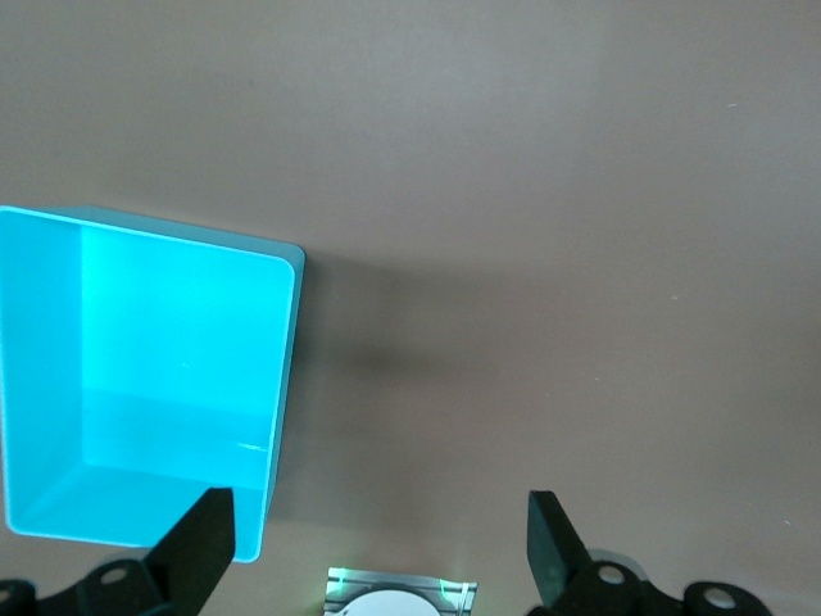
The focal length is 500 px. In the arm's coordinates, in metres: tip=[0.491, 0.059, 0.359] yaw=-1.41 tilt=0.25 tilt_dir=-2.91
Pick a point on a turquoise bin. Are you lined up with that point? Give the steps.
Turquoise bin: at (146, 327)
Going straight down, the gripper lands at: (396, 255)
Error right in the picture: about -0.264 m
Error up in the picture: about -0.069 m
Picture right, in the arm's axes = (cos(yaw), sin(yaw)) = (cos(-1.41), sin(-1.41)) = (0.160, -0.987)
Picture up, in the arm's axes = (-sin(yaw), cos(yaw)) = (0.987, 0.160)
Move = error right * picture right + error up * picture up = -0.264 * (0.160, -0.987) + (-0.069) * (0.987, 0.160) = (-0.110, 0.250) m
Goal = tip + move = (0.491, 0.059) + (-0.110, 0.250) = (0.381, 0.309) m
Distance to move = sqrt((-0.110)^2 + 0.250^2) = 0.273 m
Lined up (within 0.02 m)? 0.273 >= 0.02, so no
